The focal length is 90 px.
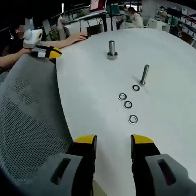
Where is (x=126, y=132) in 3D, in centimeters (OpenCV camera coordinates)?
(5.3, 6.6, 14.9)

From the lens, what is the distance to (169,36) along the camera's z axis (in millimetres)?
437

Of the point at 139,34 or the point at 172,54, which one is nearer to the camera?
the point at 172,54

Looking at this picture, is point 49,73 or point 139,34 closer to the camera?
point 49,73

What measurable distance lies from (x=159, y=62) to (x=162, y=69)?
0.045 metres

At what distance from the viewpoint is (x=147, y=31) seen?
0.490 m

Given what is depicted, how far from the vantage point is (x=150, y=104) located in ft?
0.551

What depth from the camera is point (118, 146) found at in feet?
0.454

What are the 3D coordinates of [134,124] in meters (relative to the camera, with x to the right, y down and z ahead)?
(0.071, 0.053, 0.153)

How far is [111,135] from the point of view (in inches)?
5.99

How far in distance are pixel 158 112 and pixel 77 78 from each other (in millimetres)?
238

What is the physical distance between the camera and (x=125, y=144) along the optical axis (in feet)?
0.450

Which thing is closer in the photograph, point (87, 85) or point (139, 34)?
point (87, 85)

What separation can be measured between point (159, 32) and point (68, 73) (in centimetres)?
91.2

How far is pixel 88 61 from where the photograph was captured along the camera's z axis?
302 mm

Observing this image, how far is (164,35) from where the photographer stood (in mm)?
439

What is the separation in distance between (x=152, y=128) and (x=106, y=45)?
0.398 m
